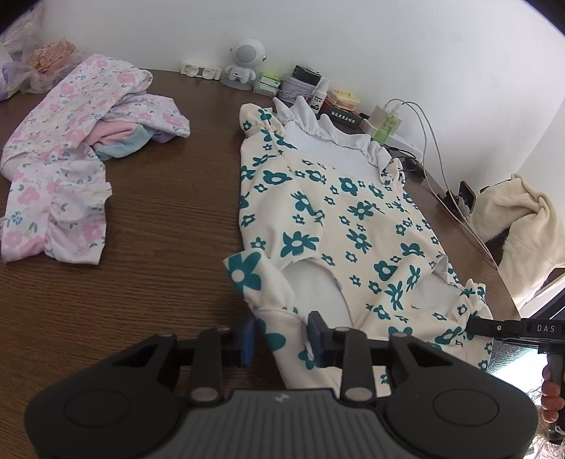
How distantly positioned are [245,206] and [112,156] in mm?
160

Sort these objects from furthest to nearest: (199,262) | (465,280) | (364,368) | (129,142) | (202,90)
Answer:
(202,90) → (465,280) → (129,142) → (199,262) → (364,368)

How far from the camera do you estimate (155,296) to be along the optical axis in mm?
161

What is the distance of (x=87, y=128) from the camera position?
0.183 meters

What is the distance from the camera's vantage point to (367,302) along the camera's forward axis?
0.213 m

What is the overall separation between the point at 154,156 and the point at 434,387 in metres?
0.305

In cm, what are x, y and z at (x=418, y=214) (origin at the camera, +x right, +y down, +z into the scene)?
(22.6, -6.9, 39.1)

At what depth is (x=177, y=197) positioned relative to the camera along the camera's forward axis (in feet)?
0.742

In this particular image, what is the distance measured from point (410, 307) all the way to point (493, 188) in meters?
0.885

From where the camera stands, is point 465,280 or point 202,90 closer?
point 465,280

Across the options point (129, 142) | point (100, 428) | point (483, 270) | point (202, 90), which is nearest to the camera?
point (100, 428)

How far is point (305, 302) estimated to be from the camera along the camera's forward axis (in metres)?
0.191

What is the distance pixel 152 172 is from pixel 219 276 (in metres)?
0.140

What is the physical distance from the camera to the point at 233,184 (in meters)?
0.268

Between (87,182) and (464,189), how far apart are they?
0.721m

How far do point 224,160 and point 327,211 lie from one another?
0.136 meters

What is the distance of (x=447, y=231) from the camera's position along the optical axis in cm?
42.7

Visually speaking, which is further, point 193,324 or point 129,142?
point 129,142

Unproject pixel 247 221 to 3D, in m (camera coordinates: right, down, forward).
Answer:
(-0.031, -0.029, 0.225)

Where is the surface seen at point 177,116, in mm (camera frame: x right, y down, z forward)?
(-132, -176, 279)

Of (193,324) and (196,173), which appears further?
(196,173)

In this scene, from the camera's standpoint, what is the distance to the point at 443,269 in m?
0.272

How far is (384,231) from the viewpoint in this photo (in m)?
0.291
